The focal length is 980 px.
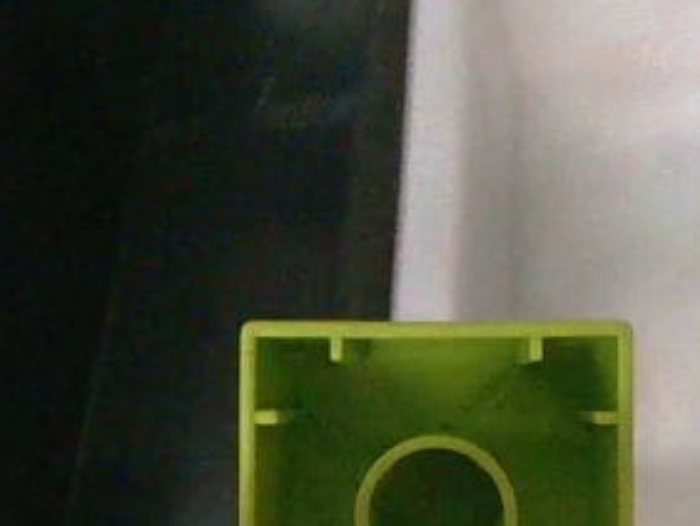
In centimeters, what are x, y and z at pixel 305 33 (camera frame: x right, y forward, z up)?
(-1.2, 27.5, 6.3)

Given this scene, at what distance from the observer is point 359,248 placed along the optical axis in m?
0.187

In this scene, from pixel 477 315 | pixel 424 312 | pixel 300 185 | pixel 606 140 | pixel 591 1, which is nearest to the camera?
pixel 424 312

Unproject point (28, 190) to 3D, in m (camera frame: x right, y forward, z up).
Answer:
(-0.083, 0.261, 0.019)

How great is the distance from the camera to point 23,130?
0.261 m

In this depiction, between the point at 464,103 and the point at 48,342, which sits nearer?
the point at 464,103

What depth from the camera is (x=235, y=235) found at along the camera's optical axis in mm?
292

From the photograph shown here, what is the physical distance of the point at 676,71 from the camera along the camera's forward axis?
0.874ft

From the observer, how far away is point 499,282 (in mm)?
226

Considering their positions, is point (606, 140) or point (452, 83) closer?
point (452, 83)

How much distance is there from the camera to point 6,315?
24.8 centimetres

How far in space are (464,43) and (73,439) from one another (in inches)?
5.93

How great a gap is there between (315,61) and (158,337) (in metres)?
0.091

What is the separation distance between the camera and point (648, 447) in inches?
8.97

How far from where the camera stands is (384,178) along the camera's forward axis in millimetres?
193

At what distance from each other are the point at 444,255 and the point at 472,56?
0.181 ft

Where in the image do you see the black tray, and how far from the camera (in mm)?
(153, 210), 305 mm

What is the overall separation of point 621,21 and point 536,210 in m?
0.055
